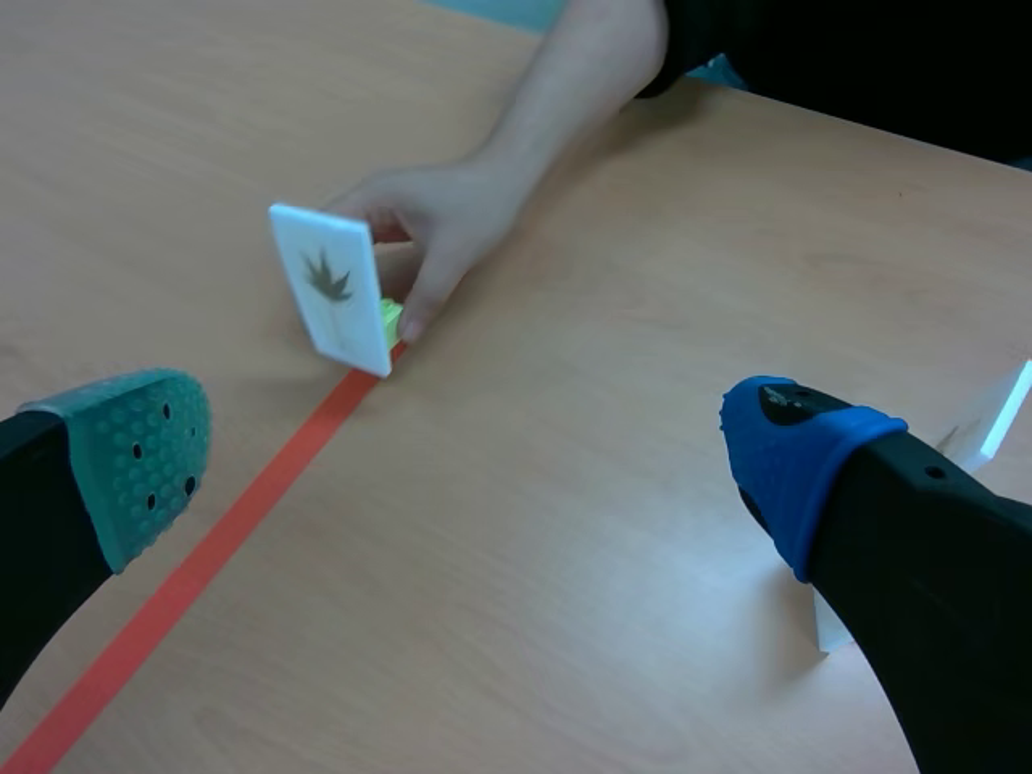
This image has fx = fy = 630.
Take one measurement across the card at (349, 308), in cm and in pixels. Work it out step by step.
True size ≈ 10.1 cm
Endpoints: (309, 209), (376, 374)
Size in pixels = √((376 - 309)² + (374 - 209)²) = 178 px
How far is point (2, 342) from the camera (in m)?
0.414
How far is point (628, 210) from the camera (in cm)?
50.1
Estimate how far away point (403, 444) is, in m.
0.385
